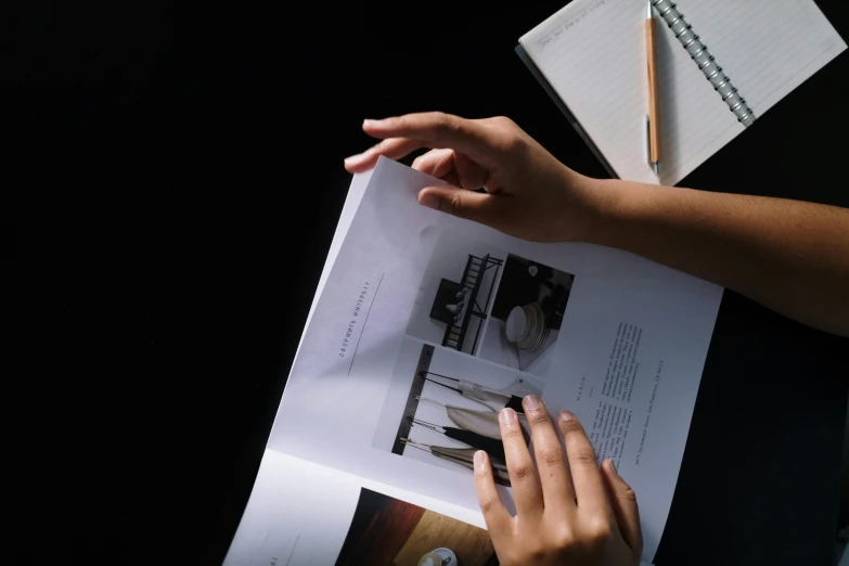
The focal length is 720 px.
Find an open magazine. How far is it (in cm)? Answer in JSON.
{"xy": [464, 365], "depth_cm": 48.5}
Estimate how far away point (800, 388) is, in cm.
51.4
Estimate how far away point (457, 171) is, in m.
0.501
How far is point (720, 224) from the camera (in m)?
0.491
